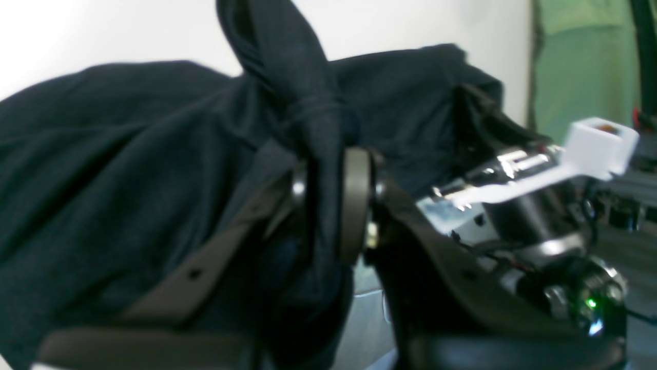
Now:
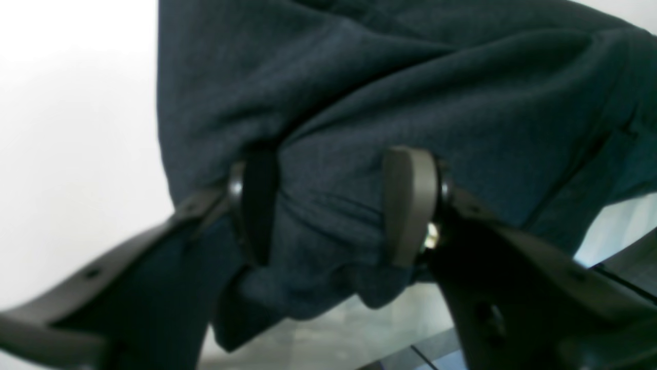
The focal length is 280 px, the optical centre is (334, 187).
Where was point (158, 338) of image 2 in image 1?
on the gripper
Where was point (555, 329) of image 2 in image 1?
on the gripper
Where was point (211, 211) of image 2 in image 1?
on the gripper
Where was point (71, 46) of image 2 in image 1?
out of view
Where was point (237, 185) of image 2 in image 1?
moved
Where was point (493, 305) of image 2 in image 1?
on the gripper
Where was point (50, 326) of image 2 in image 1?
on the gripper
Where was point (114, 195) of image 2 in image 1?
out of view
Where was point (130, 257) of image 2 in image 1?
on the gripper
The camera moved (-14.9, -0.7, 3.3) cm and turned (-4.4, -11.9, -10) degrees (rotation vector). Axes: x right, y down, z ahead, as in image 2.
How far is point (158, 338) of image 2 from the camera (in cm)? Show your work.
In image 1: it moves with the camera, so can't triangulate
Depth by eye ≈ 6.5 cm
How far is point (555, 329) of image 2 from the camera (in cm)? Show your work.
In image 1: it moves with the camera, so can't triangulate
Depth by eye ≈ 5.2 cm
